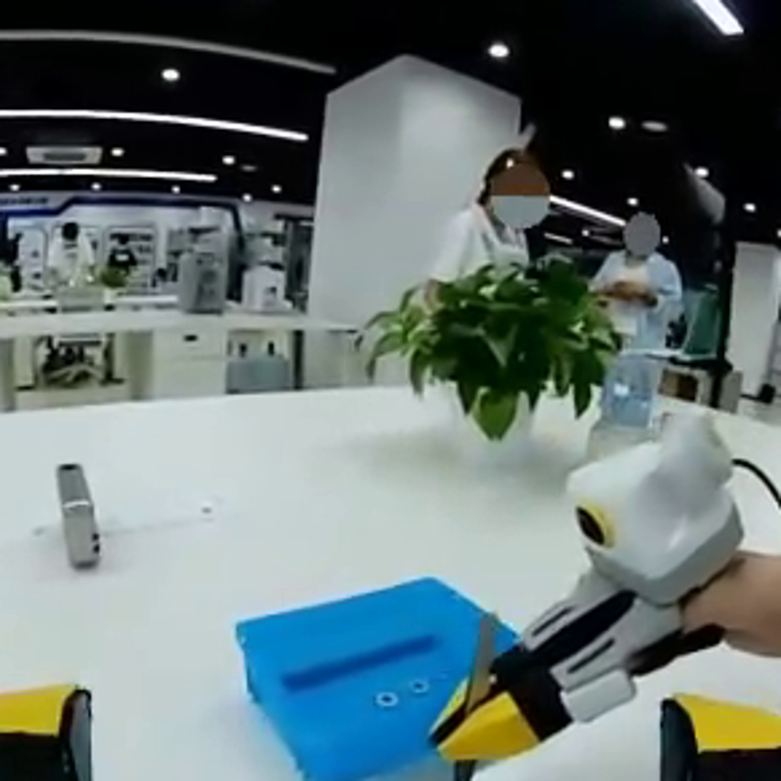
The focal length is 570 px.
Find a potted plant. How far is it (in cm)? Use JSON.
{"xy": [503, 334], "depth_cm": 75.2}
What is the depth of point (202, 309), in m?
3.218
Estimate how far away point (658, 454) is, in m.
0.237
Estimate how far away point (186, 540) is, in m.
0.557
